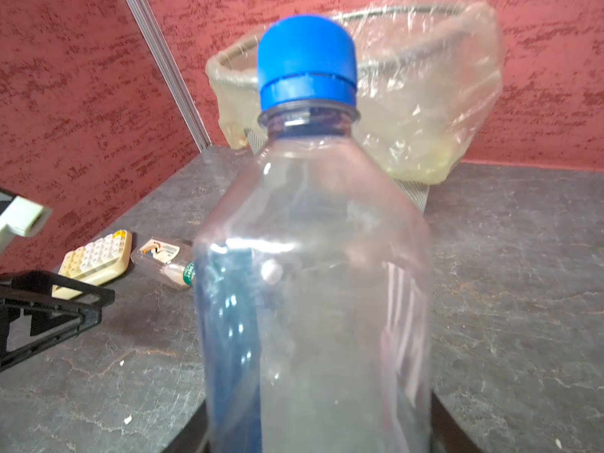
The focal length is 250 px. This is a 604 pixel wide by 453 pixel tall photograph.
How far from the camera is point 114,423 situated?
32.7 centimetres

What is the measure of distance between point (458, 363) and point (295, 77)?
33.3 centimetres

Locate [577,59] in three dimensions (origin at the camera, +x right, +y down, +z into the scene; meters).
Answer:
(0.429, -0.244, 0.364)

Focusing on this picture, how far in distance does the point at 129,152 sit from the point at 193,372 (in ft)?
2.006

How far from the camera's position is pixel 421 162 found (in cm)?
19.3

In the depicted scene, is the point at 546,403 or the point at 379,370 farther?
the point at 546,403

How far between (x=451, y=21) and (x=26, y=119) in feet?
2.490

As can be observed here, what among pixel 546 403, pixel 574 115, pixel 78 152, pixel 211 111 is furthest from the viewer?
pixel 211 111

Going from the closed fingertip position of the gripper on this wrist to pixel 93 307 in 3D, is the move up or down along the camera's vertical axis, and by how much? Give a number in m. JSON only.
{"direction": "down", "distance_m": 0.022}

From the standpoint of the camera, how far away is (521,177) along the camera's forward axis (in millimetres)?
453

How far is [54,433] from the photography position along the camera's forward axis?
0.335 m

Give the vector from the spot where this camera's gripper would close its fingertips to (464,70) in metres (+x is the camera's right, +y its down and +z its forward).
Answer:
(0.109, -0.151, 0.074)

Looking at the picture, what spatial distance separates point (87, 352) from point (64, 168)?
0.419 meters

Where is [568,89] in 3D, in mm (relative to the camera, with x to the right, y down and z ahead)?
(443, -213, 390)

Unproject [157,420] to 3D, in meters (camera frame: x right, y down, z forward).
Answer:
(-0.169, 0.215, 0.317)

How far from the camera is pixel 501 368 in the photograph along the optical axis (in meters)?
0.269

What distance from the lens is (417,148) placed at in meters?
0.186

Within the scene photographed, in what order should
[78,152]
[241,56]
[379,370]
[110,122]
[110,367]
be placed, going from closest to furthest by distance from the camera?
[379,370] < [241,56] < [110,367] < [78,152] < [110,122]

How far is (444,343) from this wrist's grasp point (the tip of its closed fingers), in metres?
0.276

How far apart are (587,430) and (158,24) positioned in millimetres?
1041

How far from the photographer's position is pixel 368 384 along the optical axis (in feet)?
0.214

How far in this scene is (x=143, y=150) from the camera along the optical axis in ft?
2.433

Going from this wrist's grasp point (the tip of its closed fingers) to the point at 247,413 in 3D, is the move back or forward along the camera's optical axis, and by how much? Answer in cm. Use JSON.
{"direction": "back", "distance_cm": 2.6}

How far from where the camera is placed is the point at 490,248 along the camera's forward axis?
0.369m

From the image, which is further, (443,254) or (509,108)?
(509,108)

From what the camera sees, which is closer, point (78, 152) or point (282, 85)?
point (282, 85)

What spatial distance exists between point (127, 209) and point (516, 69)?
93.3 centimetres
